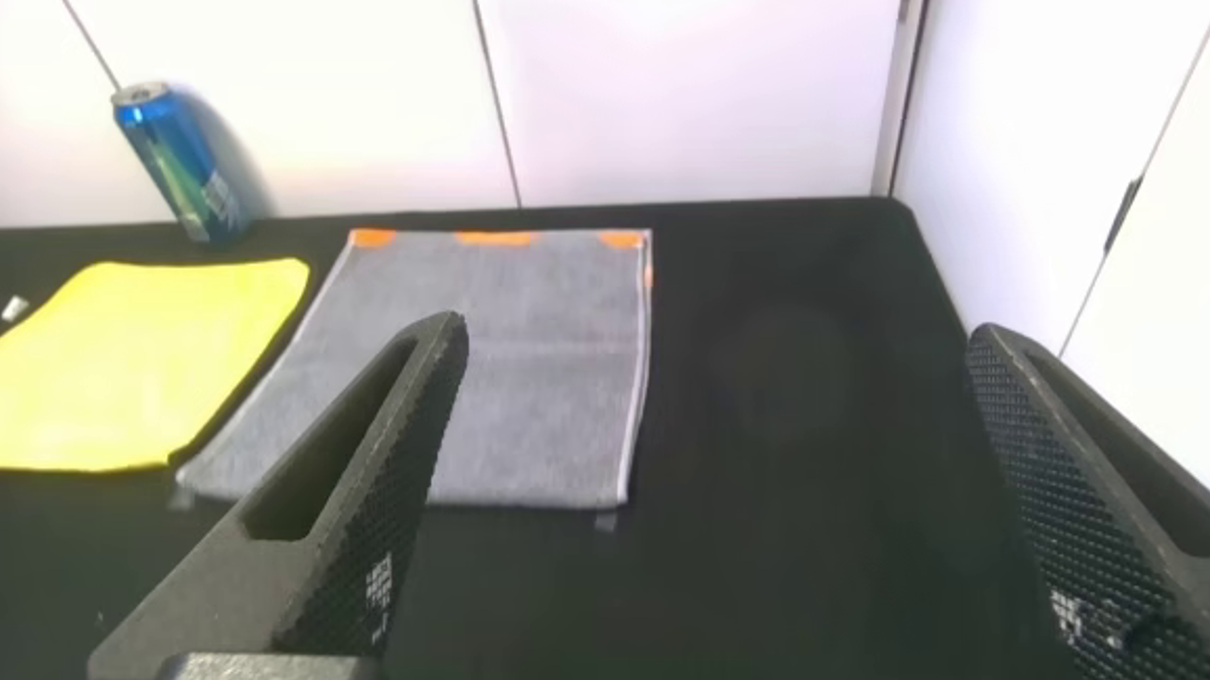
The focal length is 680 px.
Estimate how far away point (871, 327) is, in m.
0.59
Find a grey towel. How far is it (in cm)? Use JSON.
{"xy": [545, 287], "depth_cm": 64.7}
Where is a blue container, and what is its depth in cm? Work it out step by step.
Position in the image: (158, 124)
Edge pixels: (153, 179), (208, 145)
Apparent size = √((208 - 153)² + (179 - 145)²) = 65 px
True size ≈ 6.5 cm
Distance = focal length · true size / apparent size = 680 · 6.5 / 65 = 68.0 cm
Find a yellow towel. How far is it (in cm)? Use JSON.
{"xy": [122, 365], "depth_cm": 61.1}
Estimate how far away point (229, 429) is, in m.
0.54
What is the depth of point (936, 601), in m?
0.40
